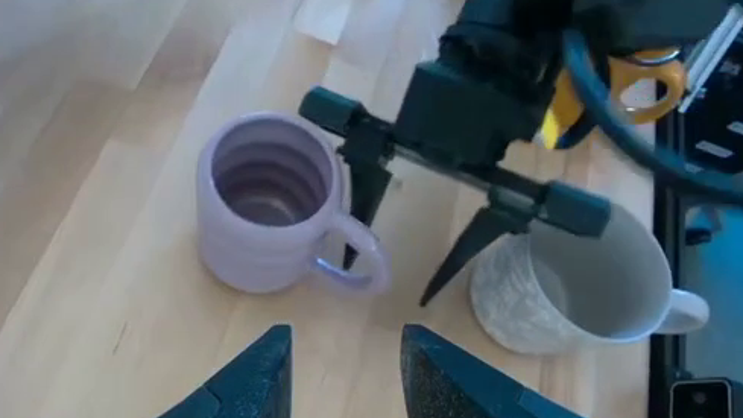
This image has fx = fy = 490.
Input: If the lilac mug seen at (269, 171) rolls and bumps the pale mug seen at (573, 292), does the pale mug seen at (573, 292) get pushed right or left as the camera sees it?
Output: right
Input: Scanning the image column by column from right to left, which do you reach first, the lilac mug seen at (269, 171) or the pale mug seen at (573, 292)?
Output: the pale mug
